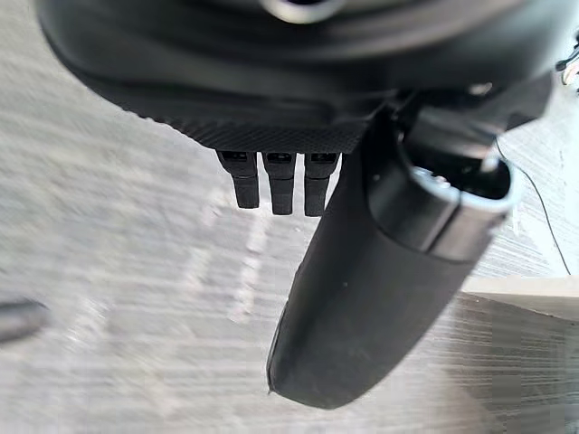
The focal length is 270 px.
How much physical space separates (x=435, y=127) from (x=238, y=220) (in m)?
0.628

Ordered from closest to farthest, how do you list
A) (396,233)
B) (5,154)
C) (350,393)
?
(396,233) → (350,393) → (5,154)

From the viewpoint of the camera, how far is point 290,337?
71 millimetres

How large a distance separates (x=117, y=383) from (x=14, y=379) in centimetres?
15.8

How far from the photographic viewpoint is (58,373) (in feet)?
1.531

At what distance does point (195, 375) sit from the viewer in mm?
566

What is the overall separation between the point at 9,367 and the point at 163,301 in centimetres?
25.4

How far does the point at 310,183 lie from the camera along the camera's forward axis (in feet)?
0.484

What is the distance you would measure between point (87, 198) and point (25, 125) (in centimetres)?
16.9

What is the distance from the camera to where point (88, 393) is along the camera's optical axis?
1.581 feet

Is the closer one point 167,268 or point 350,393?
point 350,393

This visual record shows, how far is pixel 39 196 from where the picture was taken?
49.0cm

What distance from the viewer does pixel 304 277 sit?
0.217ft

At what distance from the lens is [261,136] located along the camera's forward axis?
0.246 ft

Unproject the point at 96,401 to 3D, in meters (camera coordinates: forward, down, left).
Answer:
(0.485, 0.310, 0.373)

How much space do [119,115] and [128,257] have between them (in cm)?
29.8

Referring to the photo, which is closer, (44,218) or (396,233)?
(396,233)

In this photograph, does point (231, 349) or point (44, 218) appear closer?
point (44, 218)

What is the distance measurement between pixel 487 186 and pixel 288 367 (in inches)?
2.55

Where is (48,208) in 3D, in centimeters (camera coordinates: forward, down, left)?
(49.4, -4.1, 46.6)

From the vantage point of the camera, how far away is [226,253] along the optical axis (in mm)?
628

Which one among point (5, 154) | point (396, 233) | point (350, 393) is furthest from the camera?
point (5, 154)

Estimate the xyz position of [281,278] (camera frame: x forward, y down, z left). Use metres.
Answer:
(0.682, 0.122, 0.051)
